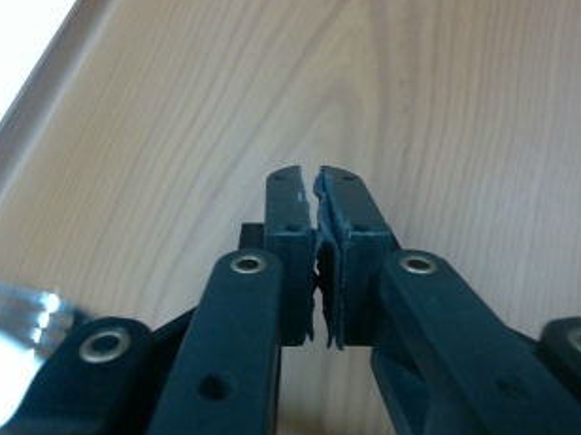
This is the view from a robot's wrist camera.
Input: how far away is the point at (263, 127) from the camera in this shot
Output: 0.158m
Input: what depth is the fork located at (10, 307) at
Output: 0.150m
Input: How much farther away does the point at (493, 16) sit than the point at (446, 326)?
Output: 0.092m
Input: Which is closer to where the photo was taken from, the point at (165, 78) or the point at (534, 172)?
Output: the point at (534, 172)
